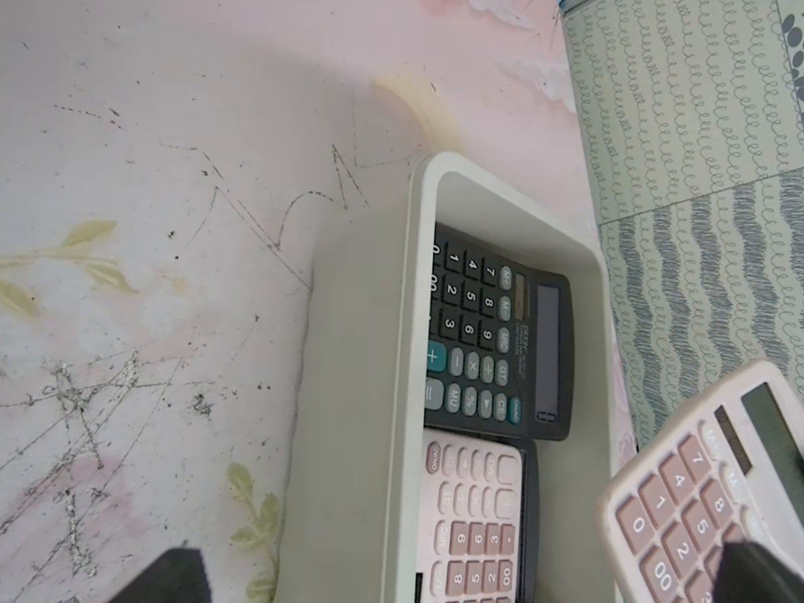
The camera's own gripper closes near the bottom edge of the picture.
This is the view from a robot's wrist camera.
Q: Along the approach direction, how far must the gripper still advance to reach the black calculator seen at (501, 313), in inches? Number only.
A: 11
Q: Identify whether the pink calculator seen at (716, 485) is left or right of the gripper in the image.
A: right
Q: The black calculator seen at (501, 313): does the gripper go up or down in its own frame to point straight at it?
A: down
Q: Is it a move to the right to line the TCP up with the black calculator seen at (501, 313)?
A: yes
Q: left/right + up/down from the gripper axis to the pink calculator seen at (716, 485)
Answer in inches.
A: right: 5; down: 4
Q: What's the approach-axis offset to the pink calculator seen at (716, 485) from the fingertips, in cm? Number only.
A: 12
